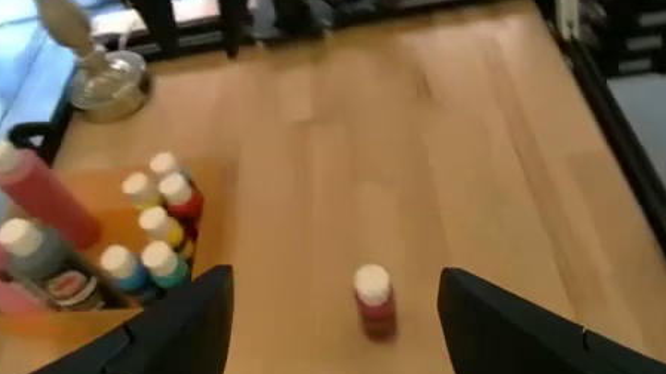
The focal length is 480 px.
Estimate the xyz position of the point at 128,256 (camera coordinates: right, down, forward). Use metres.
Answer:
(-0.190, 0.064, 0.428)

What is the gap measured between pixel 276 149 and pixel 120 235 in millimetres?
222

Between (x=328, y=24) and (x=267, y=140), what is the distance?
0.740 ft

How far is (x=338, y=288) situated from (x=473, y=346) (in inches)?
15.97

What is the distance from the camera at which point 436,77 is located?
0.659 m

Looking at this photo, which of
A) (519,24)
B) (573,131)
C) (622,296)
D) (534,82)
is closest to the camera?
(622,296)

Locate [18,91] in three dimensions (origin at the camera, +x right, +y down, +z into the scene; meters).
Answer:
(-1.597, -0.488, 2.309)

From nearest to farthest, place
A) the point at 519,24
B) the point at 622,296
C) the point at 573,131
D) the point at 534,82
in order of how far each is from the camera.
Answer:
the point at 622,296 → the point at 573,131 → the point at 534,82 → the point at 519,24

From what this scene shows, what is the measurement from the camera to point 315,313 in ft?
1.562

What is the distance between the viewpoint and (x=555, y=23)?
68.4 centimetres

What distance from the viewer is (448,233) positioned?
0.511m

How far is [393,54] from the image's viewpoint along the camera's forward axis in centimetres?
70.1

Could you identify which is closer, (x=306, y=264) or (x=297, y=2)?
(x=306, y=264)

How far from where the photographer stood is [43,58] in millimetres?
2458

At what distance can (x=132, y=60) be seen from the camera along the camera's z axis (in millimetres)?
730

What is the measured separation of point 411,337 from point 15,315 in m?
0.391

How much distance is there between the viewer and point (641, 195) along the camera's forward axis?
0.511 metres

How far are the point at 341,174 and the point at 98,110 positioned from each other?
0.385m

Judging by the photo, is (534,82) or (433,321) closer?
(433,321)

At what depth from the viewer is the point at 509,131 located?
1.920 ft

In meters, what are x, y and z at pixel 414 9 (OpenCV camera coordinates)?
(0.120, -0.265, 0.741)

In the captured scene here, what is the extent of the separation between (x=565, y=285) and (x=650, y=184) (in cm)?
14.9
